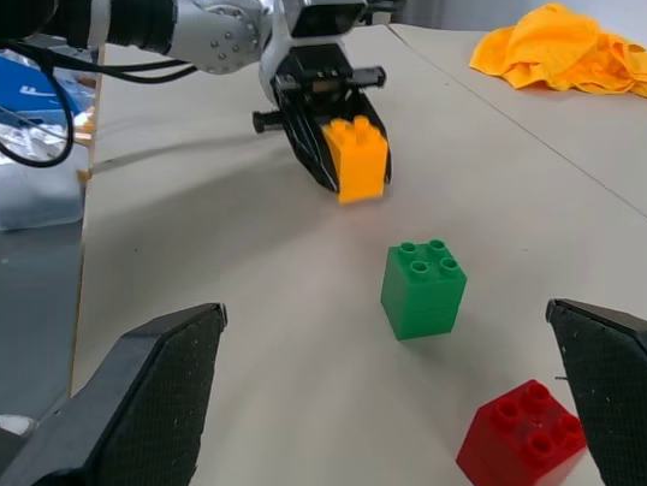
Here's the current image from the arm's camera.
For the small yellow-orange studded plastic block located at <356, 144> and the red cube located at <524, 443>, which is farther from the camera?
the small yellow-orange studded plastic block
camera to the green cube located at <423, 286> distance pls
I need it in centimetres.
roughly 22.4 cm
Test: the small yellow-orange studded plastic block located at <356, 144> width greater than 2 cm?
yes
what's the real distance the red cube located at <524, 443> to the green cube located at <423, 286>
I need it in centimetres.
roughly 8.7 cm
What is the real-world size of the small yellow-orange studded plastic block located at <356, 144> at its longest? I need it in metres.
roughly 0.051 m
